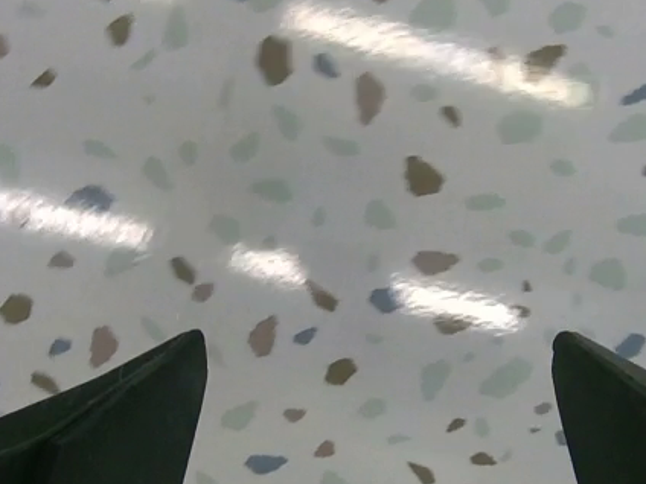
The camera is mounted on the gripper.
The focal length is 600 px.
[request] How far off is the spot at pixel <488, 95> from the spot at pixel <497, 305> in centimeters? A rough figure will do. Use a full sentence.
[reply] In the real scene, the spot at pixel <497, 305> and the spot at pixel <488, 95> are separated by 9 centimeters, point to point.
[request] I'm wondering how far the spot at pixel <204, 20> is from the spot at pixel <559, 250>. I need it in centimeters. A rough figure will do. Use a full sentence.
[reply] Taking depth into account, the spot at pixel <559, 250> and the spot at pixel <204, 20> are 18 centimeters apart.
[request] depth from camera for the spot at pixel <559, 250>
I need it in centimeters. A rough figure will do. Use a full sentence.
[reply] From where the picture was taken, the spot at pixel <559, 250> is about 27 centimeters away.
